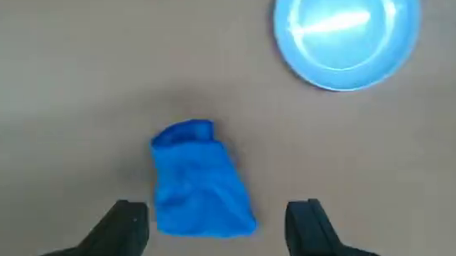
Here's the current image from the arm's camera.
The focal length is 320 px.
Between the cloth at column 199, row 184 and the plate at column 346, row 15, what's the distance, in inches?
The 3D distance between the cloth at column 199, row 184 and the plate at column 346, row 15 comes to 12 in.
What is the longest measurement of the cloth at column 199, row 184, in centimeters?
The actual length of the cloth at column 199, row 184 is close to 17 cm.
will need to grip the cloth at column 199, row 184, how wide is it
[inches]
The cloth at column 199, row 184 is roughly 5 in across.
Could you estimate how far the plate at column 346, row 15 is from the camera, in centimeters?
In camera coordinates, the plate at column 346, row 15 has a depth of 46 cm.
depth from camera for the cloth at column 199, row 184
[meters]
The cloth at column 199, row 184 appears at a camera distance of 0.45 m.
